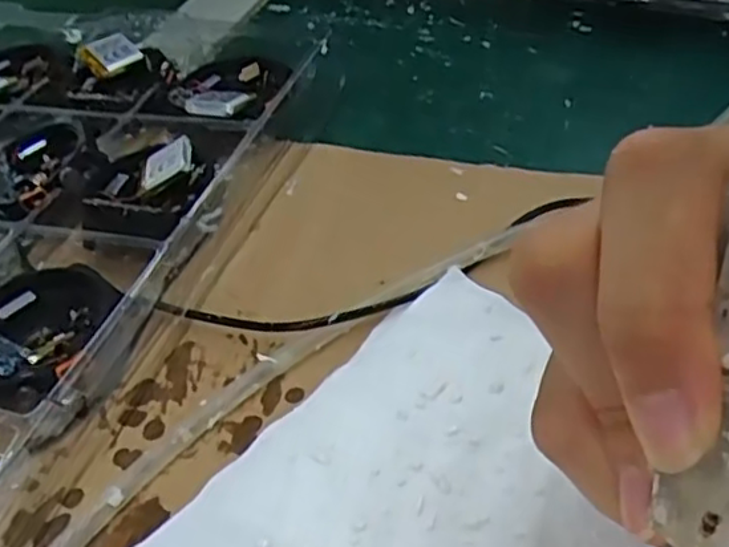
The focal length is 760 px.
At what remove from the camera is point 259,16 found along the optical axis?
1.402 ft

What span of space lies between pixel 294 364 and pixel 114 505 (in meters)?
0.07

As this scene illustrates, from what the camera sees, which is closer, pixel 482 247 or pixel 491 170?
pixel 482 247

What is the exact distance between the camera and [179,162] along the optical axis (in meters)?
0.28

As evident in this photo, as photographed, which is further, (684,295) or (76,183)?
(76,183)

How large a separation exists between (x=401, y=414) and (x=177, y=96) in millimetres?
178

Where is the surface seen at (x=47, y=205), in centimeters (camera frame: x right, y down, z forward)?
(-11.6, -2.5, 28.3)

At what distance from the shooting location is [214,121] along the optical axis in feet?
0.98

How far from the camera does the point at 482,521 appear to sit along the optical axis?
19.1cm

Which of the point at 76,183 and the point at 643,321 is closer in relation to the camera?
the point at 643,321

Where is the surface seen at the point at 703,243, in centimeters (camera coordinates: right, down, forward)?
(4.7, -0.4, 10.3)

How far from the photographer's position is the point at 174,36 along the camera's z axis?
0.37 m

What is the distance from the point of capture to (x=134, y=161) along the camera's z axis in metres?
0.30

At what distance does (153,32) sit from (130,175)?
0.355 feet

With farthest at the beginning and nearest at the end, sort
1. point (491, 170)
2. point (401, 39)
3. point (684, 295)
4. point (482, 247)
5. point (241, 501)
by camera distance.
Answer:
point (401, 39) > point (491, 170) > point (482, 247) > point (241, 501) > point (684, 295)

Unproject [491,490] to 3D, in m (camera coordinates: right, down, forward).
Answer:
(0.033, 0.056, 0.196)

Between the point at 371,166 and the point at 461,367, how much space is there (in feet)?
0.39

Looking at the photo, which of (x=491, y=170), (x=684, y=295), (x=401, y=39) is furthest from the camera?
(x=401, y=39)

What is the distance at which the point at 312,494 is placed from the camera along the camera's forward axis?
20.1cm

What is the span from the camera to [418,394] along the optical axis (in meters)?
0.22

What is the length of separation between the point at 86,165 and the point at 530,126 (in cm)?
18.3

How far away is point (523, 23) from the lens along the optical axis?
399mm

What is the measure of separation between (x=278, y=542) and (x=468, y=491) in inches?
1.97
